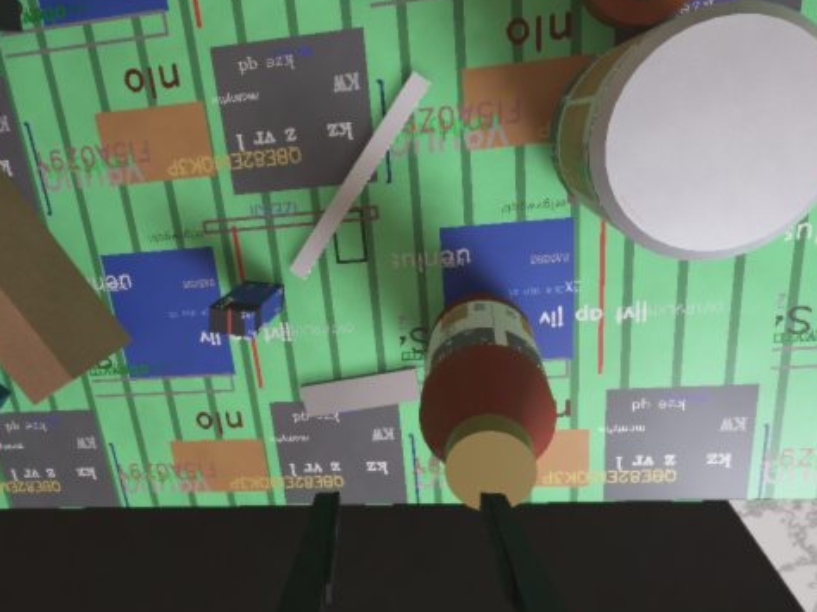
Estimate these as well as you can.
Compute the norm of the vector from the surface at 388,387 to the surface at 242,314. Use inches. About 3.7 inches
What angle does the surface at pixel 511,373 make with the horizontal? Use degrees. About 63 degrees
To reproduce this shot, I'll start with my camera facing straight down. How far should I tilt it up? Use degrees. About 16 degrees
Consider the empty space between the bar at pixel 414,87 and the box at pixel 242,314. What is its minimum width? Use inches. About 0.4 inches
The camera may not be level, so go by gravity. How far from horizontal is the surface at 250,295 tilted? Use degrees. About 90 degrees
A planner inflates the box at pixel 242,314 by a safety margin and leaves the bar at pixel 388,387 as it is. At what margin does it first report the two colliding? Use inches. About 1.8 inches
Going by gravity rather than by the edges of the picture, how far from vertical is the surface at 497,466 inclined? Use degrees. About 90 degrees
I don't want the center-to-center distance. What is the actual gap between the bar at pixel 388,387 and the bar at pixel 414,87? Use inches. About 2.3 inches
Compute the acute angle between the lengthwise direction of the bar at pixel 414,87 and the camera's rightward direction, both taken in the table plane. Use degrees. About 55 degrees
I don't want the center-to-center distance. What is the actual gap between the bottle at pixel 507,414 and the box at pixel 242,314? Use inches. About 3.1 inches
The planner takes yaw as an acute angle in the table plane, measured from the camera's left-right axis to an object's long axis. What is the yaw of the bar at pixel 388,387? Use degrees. About 12 degrees
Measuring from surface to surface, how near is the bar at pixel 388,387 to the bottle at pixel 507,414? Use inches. About 0.4 inches
